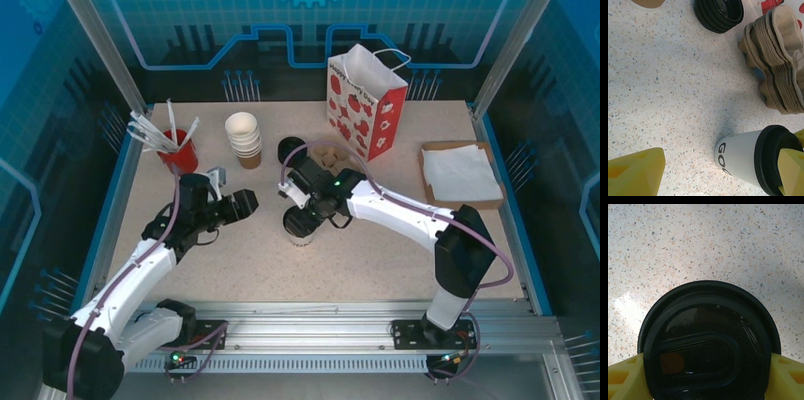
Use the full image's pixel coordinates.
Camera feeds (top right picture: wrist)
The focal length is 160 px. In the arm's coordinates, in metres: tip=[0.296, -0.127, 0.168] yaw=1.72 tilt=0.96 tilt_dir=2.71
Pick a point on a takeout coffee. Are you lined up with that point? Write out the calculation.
Takeout coffee: at (740, 158)
Where the gripper would land, going straight down: (650, 148)
Offset right in the image ≈ 0.096 m
Offset up in the image ≈ -0.011 m
Image right, in the arm's axes = (cos(yaw), sin(yaw)) = (cos(1.72), sin(1.72)) = (-0.149, 0.989)
Image up, in the arm's axes = (-sin(yaw), cos(yaw)) = (-0.989, -0.149)
Move = offset right * image right + offset up * image up = 0.096 * (-0.149, 0.989) + (-0.011) * (-0.989, -0.149) = (-0.003, 0.097) m
New position = tip + move = (0.296, -0.127) + (-0.003, 0.097) = (0.293, -0.030) m
Length of the move = sqrt((-0.003)^2 + 0.097^2) = 0.097 m
Lined up (within 0.02 m)? 0.097 >= 0.02, so no
